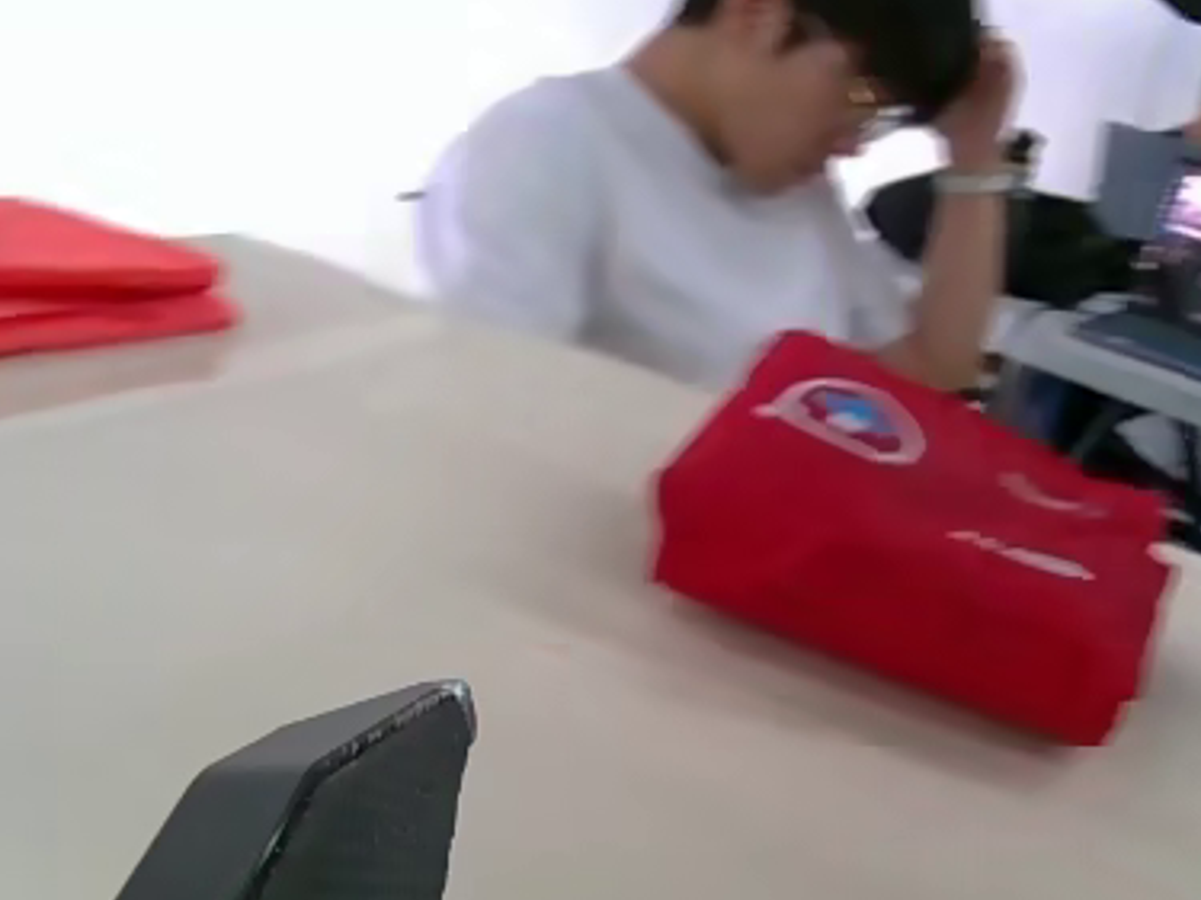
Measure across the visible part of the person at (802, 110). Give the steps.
Real span ≈ 37.0 cm
Endpoints: (528, 85), (1000, 128)
Apparent span = √((1000 - 528)² + (128 - 85)²) = 474 px
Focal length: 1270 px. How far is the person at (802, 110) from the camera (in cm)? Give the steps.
Depth = focal length · real span / apparent span = 1270 · 37.0 / 474 = 99.1 cm
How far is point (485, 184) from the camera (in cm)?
84.4
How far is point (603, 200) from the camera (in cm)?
93.6
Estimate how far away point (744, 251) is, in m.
1.033
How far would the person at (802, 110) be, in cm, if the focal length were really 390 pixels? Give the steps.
Depth = focal length · real span / apparent span = 390 · 37.0 / 474 = 30.4 cm
